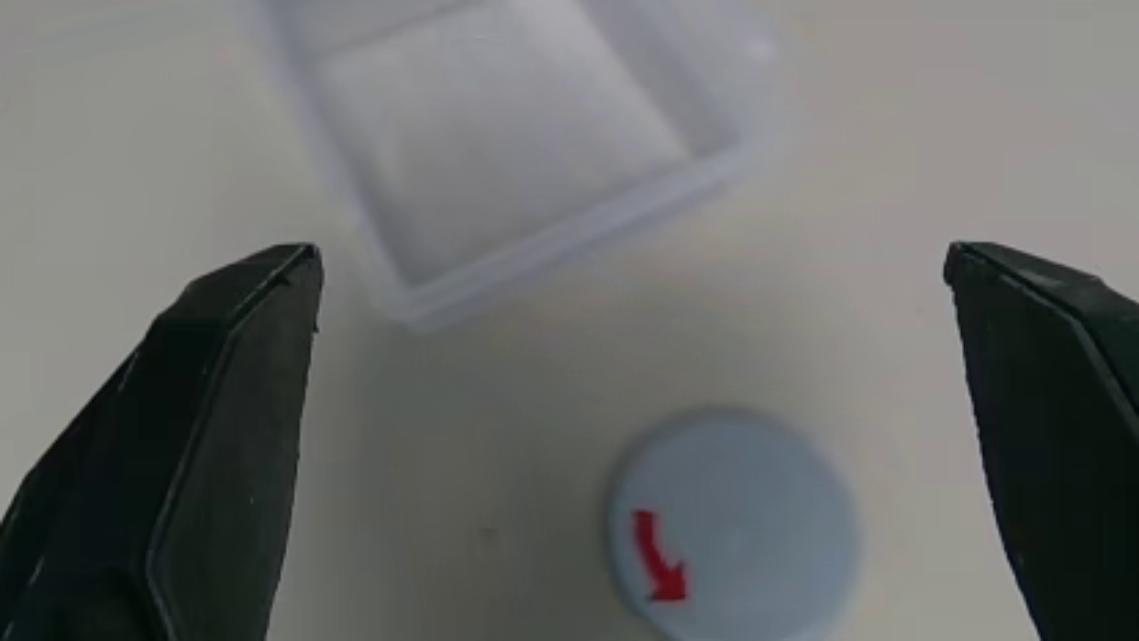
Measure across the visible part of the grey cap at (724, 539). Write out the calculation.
Physical size: about 4.9 cm
Edge pixels: (609, 539), (857, 539)
Size in the image = 857 - 609 = 248 px
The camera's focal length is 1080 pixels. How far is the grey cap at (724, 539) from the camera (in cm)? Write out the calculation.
Depth = focal length * physical size / size in the image = 1080 * 4.9 / 248 = 21.3 cm
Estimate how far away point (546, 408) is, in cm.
23.1
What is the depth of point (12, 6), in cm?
30.6
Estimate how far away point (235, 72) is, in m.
0.290
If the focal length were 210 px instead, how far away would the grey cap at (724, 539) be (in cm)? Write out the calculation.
Depth = focal length * physical size / size in the image = 210 * 4.9 / 248 = 4.1 cm
